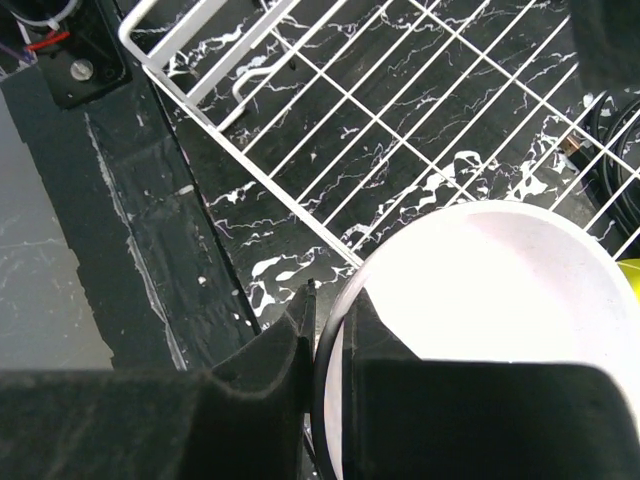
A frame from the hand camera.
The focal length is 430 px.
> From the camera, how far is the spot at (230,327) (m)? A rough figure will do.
~0.35 metres.
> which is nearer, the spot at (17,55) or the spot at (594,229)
The spot at (594,229).
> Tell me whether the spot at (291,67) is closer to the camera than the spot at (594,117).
No.
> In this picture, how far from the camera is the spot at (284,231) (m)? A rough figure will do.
~0.35 metres.
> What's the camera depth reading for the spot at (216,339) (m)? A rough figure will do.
~0.35 metres.
